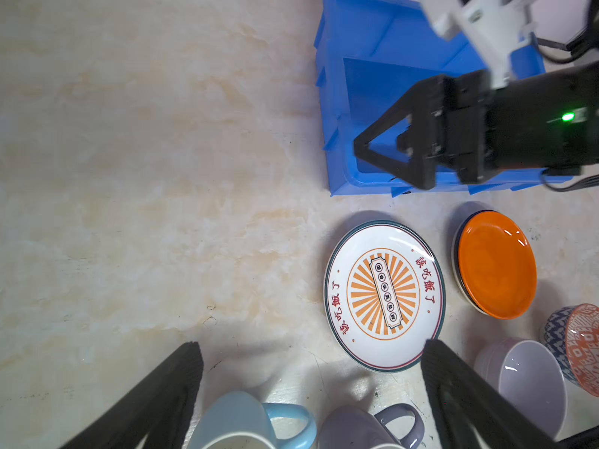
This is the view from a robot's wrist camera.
* **distance from camera to point <177, 231>:** 0.305 m
* **the orange-white patterned bowl at <587, 350> depth (from camera):** 0.394 m
* **point <54, 309> depth (from camera):** 0.268 m
* **camera depth of point <536, 88>:** 0.150 m
* **depth reading for point <87, 81>:** 0.308 m
* **depth at point <163, 127>:** 0.319 m
* **distance from camera to point <574, 337>:** 0.404 m
* **camera range to point <540, 413>:** 0.328 m
